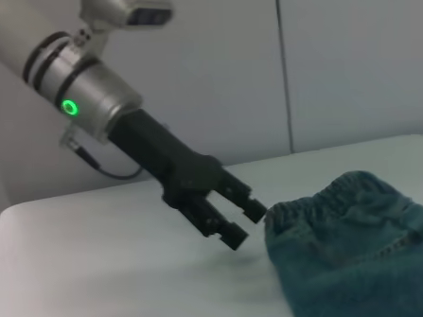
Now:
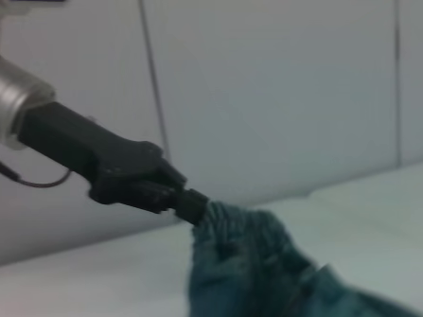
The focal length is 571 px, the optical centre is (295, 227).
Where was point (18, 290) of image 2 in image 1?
[153, 206]
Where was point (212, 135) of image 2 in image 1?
[332, 67]
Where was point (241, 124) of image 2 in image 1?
[362, 56]
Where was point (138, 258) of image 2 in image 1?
[257, 185]
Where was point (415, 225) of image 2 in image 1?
out of view
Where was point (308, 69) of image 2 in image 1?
out of view
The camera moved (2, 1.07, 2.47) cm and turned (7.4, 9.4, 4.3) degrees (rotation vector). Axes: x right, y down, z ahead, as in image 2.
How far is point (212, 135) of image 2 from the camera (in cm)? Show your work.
Match in image 1: (332, 67)
Lens distortion: small
Corrected for the turn = (332, 67) rotated by (-7.4, -9.4, -4.3) degrees = (229, 145)
Parallax in x = 229 − 212 = 17 px
Pixels from centre = 229 − 295 = -66 px
Depth = (focal length × move right − pixels from centre × move ahead) / parallax = (571 × 2 − (-66) × 2.47) / 17 = (1142 − (-163.02)) / 17 = 1305.02 / 17 = 76.8 cm
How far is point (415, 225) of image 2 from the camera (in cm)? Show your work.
Match in image 1: out of view, so can't triangulate
Depth ≈ 68.7 cm
